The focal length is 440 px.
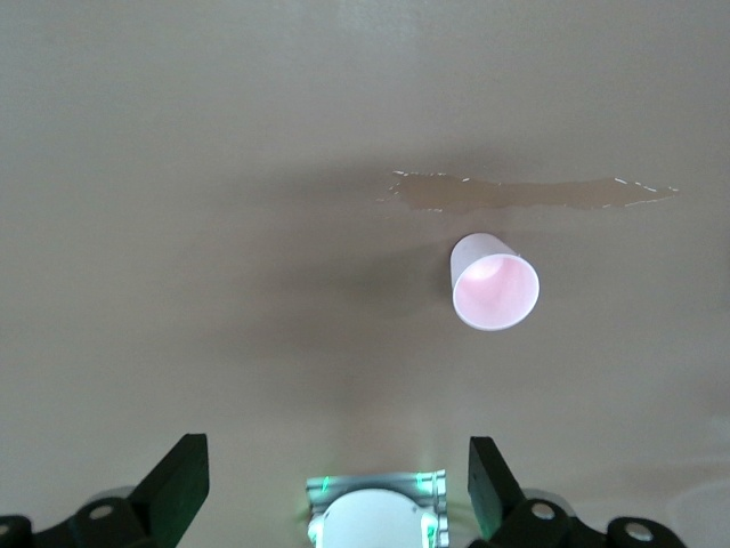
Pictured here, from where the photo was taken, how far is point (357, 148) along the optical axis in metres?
0.422

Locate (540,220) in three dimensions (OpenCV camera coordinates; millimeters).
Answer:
(176, -60, 453)

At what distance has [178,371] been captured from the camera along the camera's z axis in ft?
1.746

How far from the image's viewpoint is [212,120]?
410 millimetres

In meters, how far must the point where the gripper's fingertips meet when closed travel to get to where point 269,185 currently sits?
0.325

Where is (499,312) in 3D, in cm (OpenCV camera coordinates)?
(12.3, 3.1, 41.6)

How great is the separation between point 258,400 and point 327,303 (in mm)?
165

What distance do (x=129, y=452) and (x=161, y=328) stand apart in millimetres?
213

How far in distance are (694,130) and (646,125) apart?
47 millimetres

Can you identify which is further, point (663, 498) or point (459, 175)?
point (663, 498)

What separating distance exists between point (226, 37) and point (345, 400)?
1.345ft

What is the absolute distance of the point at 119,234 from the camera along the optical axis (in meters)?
0.458

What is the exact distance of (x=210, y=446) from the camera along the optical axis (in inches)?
23.01

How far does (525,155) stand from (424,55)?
133 millimetres

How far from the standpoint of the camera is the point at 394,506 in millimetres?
597

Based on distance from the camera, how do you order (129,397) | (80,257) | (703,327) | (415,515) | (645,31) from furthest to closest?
1. (415,515)
2. (129,397)
3. (703,327)
4. (80,257)
5. (645,31)

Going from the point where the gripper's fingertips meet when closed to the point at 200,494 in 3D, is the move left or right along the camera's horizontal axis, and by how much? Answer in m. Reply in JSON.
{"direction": "left", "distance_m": 0.045}

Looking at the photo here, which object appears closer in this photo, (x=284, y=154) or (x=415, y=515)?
(x=284, y=154)

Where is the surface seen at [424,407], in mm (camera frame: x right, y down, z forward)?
(71, 161, 556)

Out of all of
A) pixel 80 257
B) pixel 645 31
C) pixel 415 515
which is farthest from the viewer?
pixel 415 515

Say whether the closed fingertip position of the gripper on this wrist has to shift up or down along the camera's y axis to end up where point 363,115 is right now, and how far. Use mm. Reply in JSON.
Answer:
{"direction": "up", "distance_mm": 213}

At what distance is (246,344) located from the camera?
515mm

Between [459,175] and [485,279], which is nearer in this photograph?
[459,175]

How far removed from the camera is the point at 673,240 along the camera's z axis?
18.17 inches

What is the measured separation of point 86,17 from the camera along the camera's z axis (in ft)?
1.227

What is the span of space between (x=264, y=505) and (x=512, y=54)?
0.643 metres

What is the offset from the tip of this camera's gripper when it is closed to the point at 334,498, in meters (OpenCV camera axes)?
(-0.038, 0.251, 0.464)
